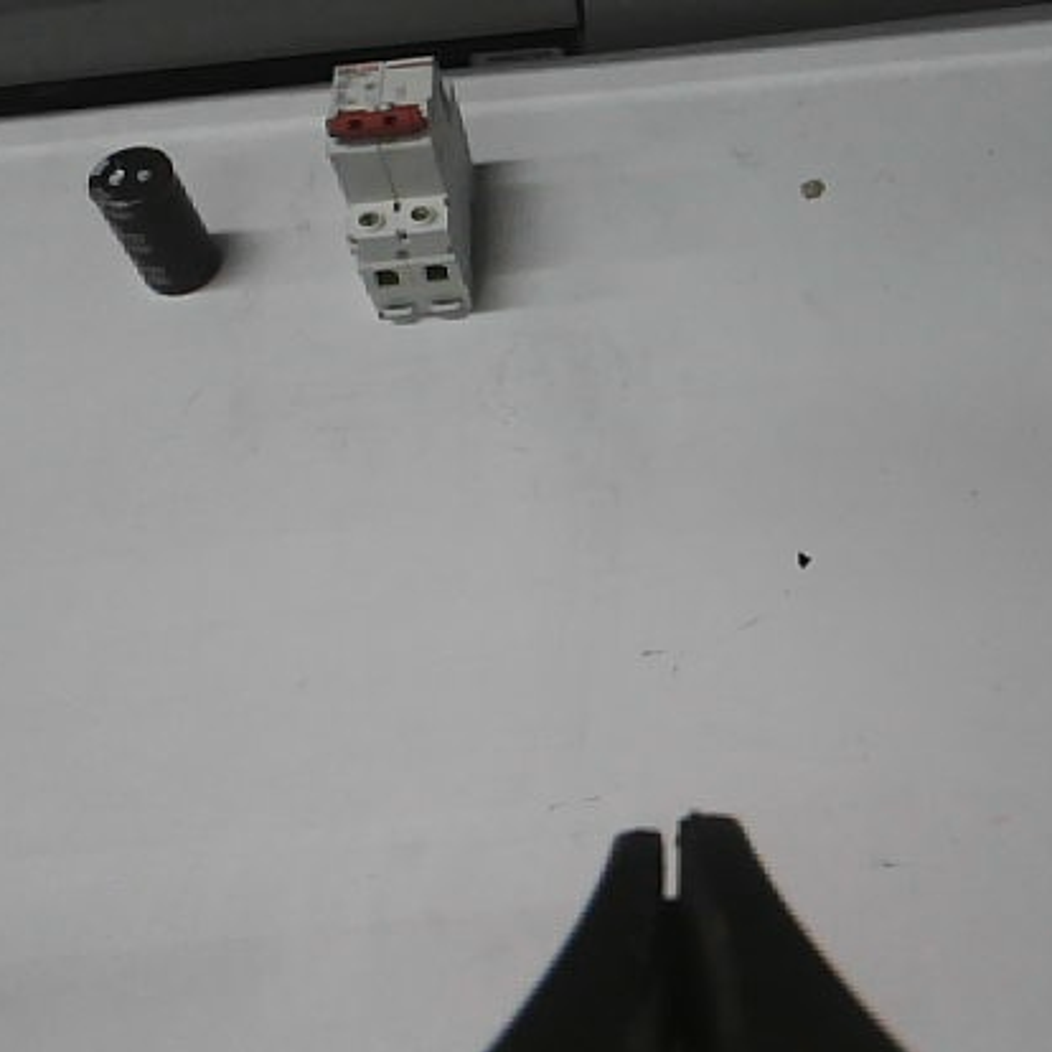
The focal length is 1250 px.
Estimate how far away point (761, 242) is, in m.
0.467
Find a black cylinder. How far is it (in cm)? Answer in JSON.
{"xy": [135, 189], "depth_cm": 43.9}
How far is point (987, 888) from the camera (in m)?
0.338
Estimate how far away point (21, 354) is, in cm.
46.6
